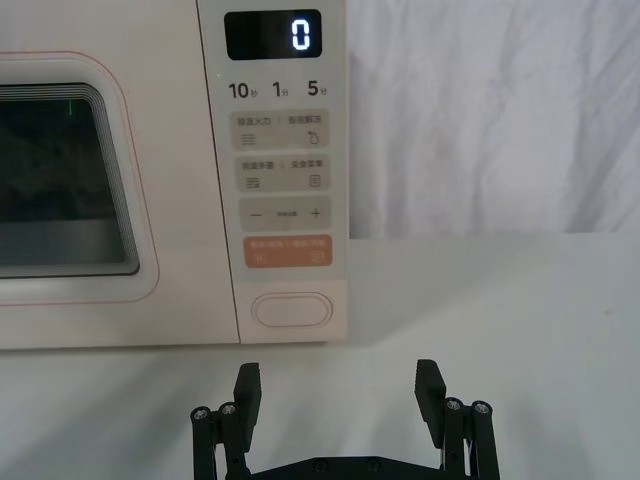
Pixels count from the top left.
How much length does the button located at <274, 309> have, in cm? 5.6 centimeters.
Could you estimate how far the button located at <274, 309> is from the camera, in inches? 10.9 inches.
